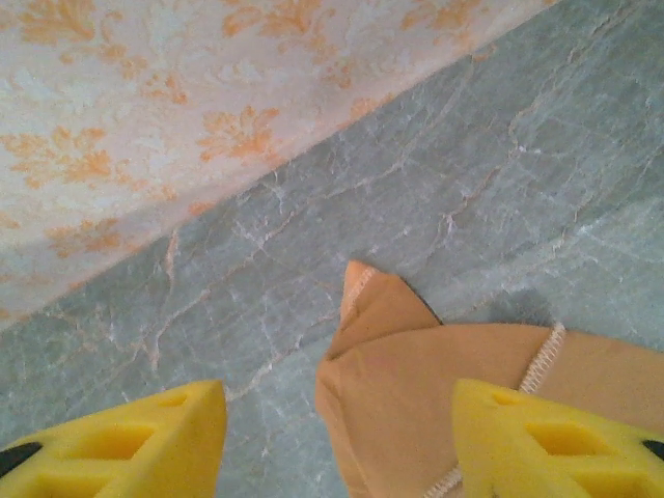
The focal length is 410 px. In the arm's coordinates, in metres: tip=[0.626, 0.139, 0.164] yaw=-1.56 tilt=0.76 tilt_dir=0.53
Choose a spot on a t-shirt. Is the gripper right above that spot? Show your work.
T-shirt: pixel (405, 385)
Spot straight below the gripper: (440, 358)
Gap right in the image ≈ -0.018 m
Gap up in the image ≈ -0.013 m
Image right, in the arm's axes = (cos(yaw), sin(yaw)) = (cos(-1.56), sin(-1.56)) = (0.011, -1.000)
Image up, in the arm's axes = (-sin(yaw), cos(yaw)) = (1.000, 0.011)
Move = gap right · image right + gap up · image up = -0.018 · (0.011, -1.000) + (-0.013) · (1.000, 0.011) = (-0.013, 0.018) m
New position = tip + move = (0.626, 0.139) + (-0.013, 0.018) = (0.613, 0.157) m
Distance to move = √((-0.013)² + 0.018²) = 0.022 m
Lined up (within 0.02 m)? 0.022 ≥ 0.02, so no
